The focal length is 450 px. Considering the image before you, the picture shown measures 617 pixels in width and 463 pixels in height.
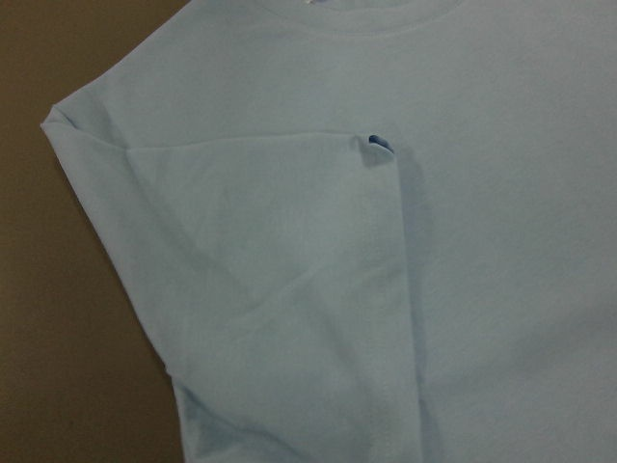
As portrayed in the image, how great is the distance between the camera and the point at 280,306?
225 mm

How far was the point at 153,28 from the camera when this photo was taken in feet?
0.994

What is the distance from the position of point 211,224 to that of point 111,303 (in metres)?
0.068

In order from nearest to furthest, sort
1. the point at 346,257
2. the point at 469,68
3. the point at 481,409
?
the point at 481,409 < the point at 346,257 < the point at 469,68

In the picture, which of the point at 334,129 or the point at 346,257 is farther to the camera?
the point at 334,129

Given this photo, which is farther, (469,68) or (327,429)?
(469,68)

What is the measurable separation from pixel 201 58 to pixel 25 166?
0.130 m

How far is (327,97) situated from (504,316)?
0.152m

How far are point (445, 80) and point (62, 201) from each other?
23.5 centimetres

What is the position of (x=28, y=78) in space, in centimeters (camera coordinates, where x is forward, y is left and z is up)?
(30.7, 19.3, 10.7)

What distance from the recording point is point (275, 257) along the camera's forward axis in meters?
0.234

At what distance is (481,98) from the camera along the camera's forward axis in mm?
245

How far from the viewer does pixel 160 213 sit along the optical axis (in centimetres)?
25.4

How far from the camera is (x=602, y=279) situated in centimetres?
20.4

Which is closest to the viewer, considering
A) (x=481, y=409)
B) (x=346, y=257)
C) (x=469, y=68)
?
(x=481, y=409)

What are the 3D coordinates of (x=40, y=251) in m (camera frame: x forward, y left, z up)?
(0.260, 0.155, -0.010)

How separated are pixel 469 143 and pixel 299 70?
109 millimetres

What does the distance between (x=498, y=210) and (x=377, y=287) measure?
72 mm

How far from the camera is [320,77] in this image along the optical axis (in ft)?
0.876

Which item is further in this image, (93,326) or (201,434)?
(93,326)

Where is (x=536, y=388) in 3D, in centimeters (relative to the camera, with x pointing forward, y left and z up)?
(19.4, -9.8, -6.7)

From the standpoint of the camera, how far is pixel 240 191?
0.821ft

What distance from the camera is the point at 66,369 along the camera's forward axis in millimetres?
234
